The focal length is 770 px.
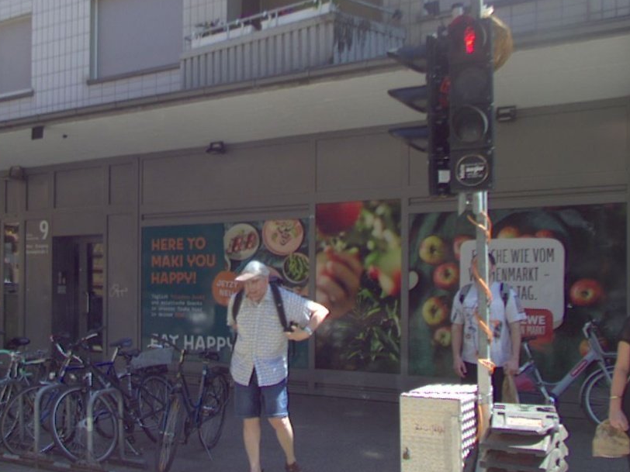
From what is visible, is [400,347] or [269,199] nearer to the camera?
[400,347]

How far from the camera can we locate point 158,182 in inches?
450

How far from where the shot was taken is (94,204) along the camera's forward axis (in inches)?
473

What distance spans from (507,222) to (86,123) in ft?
17.4

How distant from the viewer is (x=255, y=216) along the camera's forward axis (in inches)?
422

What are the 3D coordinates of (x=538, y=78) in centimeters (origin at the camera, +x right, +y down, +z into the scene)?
(131, -92, 510)

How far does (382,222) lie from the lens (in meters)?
10.00

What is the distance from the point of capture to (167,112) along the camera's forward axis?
944cm

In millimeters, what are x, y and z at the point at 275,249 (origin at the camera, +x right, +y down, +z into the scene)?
(-559, 176, 10568)

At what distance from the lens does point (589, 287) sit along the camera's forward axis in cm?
899

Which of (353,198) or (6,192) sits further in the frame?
(353,198)

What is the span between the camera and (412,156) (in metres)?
9.86

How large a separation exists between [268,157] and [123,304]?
4.66 meters

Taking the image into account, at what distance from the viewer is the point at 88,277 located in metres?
12.5

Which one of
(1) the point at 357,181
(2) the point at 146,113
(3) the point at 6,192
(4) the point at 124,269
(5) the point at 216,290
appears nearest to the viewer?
(3) the point at 6,192

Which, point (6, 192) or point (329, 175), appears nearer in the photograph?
point (6, 192)

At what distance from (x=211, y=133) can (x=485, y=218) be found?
3626mm

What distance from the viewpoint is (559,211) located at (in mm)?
9151

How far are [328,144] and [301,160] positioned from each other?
16.4 inches

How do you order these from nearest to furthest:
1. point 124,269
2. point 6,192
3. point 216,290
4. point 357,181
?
point 6,192 → point 357,181 → point 216,290 → point 124,269

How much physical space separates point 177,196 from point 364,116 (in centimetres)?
314

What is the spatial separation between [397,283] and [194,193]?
3.26m

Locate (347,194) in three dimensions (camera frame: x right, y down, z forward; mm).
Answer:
(386, -513, 10163)
